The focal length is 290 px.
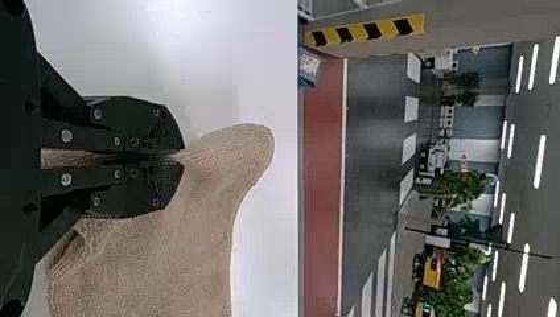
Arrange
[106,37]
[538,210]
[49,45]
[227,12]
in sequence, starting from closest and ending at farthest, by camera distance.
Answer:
[49,45] < [106,37] < [227,12] < [538,210]

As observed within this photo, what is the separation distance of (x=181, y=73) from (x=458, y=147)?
13.74m

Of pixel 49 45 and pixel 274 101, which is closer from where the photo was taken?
pixel 49 45

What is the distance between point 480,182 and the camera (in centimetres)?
804.9

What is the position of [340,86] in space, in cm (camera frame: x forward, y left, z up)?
(291.9, -61.1, 72.3)

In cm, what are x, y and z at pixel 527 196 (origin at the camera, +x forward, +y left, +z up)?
(707.9, -618.8, -97.3)

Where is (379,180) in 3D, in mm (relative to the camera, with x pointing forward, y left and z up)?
(4585, -1596, -370)

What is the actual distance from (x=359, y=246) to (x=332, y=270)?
94.3 cm

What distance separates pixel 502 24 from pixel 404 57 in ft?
14.01

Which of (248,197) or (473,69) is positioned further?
(473,69)

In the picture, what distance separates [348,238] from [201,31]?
3.56 metres

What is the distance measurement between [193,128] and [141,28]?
0.336 ft

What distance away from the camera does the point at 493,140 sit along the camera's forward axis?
1113.5cm

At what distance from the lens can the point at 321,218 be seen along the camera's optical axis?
288.4 centimetres

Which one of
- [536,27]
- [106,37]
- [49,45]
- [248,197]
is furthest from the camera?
[536,27]

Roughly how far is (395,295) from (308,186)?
17.845ft

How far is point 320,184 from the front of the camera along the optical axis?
109.16 inches

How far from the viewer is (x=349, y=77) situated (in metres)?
3.10

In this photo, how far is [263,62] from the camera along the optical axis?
387 mm

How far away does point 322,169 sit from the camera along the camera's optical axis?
9.180 feet

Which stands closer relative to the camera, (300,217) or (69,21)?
(69,21)

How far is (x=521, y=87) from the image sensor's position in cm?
895.5

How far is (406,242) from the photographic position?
7.03 meters
